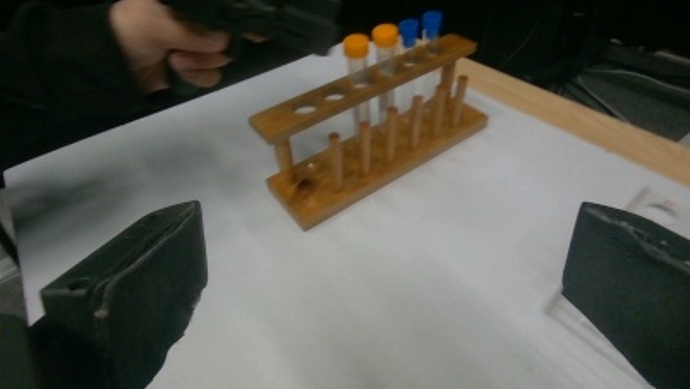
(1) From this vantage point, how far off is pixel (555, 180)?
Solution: 0.349m
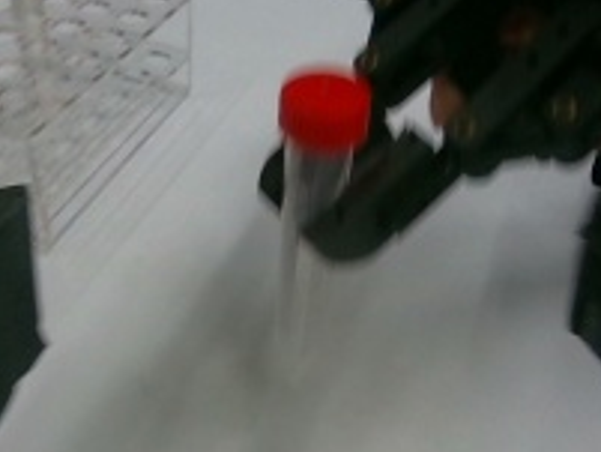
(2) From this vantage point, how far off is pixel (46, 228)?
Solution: 0.306m
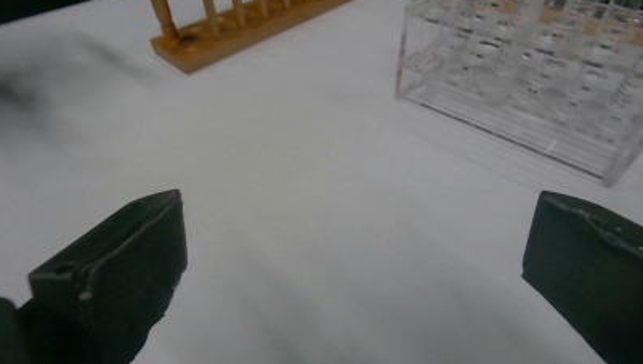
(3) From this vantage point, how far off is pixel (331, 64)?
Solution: 0.326m
